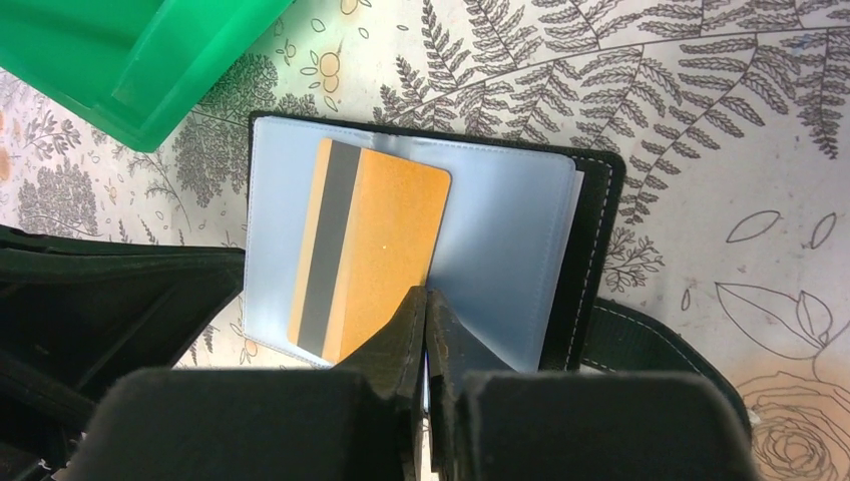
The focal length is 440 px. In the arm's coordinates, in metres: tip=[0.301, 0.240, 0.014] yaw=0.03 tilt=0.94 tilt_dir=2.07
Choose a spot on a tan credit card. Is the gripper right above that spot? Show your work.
Tan credit card: pixel (379, 194)
Spot straight below the gripper: (441, 294)
Error right in the image ≈ -0.018 m
Error up in the image ≈ 0.036 m
Image right, in the arm's axes = (cos(yaw), sin(yaw)) = (cos(0.03), sin(0.03)) = (1.000, 0.030)
Image up, in the arm's axes = (-sin(yaw), cos(yaw)) = (-0.030, 1.000)
Move = error right · image right + error up · image up = -0.018 · (1.000, 0.030) + 0.036 · (-0.030, 1.000) = (-0.019, 0.035) m
Goal = tip + move = (0.301, 0.240) + (-0.019, 0.035) = (0.282, 0.275) m
Distance to move = √((-0.019)² + 0.035²) = 0.040 m
Lined up (within 0.02 m)? 0.040 ≥ 0.02, so no
